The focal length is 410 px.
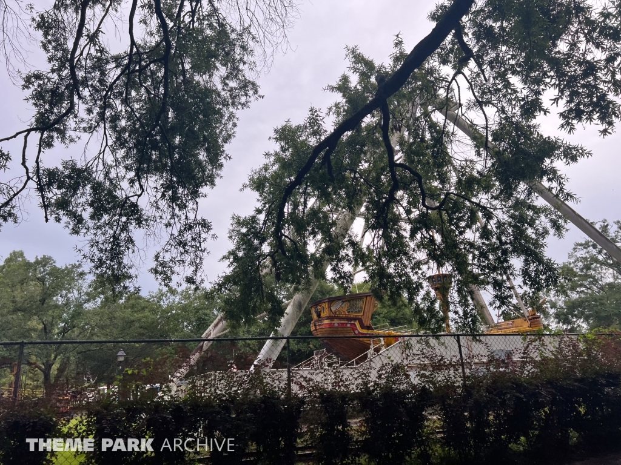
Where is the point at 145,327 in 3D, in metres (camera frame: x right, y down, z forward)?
(-12.89, 7.43, 31.72)

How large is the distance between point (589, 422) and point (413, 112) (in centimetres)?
691

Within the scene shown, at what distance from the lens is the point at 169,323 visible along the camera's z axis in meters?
32.6

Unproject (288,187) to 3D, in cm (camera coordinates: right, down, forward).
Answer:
(-45, -95, 848)

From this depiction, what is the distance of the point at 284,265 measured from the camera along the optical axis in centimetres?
891

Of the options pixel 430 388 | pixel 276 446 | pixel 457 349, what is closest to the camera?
pixel 276 446

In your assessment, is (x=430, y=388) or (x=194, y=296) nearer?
(x=430, y=388)

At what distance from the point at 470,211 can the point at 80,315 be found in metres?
29.3

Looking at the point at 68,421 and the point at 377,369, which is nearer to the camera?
the point at 68,421

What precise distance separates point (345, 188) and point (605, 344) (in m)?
6.27

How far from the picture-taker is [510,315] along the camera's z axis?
26.0 ft

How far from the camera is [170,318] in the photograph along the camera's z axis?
1278 inches

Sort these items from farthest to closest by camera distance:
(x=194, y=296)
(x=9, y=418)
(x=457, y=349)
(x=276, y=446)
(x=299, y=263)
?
(x=194, y=296)
(x=299, y=263)
(x=457, y=349)
(x=276, y=446)
(x=9, y=418)

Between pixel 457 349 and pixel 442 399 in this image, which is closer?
pixel 442 399

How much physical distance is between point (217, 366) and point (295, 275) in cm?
354

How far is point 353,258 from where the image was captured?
31.1ft

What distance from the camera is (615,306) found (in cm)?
3447

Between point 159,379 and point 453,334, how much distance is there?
4682 millimetres

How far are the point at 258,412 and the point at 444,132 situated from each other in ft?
21.9

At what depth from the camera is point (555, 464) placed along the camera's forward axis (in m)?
6.31

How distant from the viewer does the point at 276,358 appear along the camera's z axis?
6.64m

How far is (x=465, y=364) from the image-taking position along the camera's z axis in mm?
6824

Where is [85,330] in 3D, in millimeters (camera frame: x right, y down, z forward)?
(-16250, 7083, 29297)
